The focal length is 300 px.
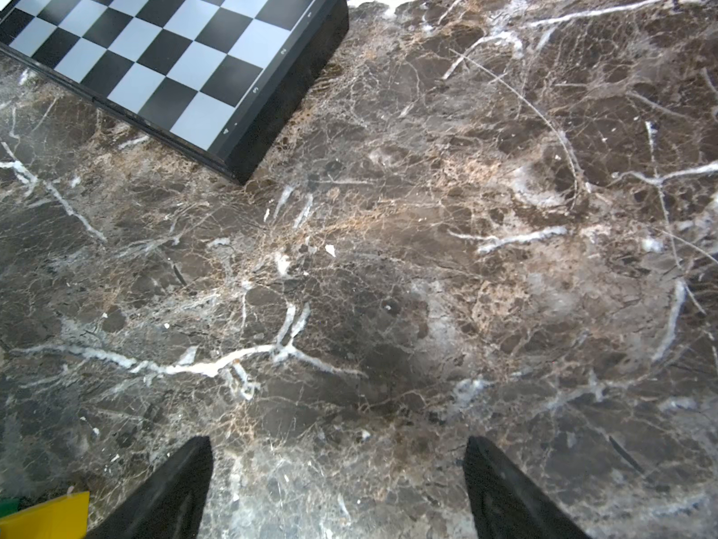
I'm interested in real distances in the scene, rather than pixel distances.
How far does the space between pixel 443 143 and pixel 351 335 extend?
127 mm

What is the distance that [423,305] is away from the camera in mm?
171

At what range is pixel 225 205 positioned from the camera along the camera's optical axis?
0.658 ft

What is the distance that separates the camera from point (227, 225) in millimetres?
196

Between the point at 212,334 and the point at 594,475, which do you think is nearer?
the point at 594,475

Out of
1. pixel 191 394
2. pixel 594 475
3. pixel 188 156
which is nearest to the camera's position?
pixel 594 475

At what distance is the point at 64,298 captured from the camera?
0.190 meters

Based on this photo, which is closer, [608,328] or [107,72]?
[608,328]

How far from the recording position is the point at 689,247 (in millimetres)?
170

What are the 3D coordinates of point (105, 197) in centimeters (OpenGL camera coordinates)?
(-18.9, 5.0, -21.1)

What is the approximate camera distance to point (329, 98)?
0.220m

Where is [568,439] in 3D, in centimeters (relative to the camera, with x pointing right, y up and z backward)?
(9.7, -7.4, -14.8)

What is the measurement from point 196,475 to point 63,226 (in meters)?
0.229

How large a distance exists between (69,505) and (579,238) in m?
0.299

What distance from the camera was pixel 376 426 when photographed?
155mm

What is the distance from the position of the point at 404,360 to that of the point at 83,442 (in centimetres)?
19.0

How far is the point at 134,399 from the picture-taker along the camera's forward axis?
0.167 m

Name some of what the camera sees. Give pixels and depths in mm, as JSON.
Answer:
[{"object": "black-and-grey checkered board", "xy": [169, 61], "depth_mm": 204}]
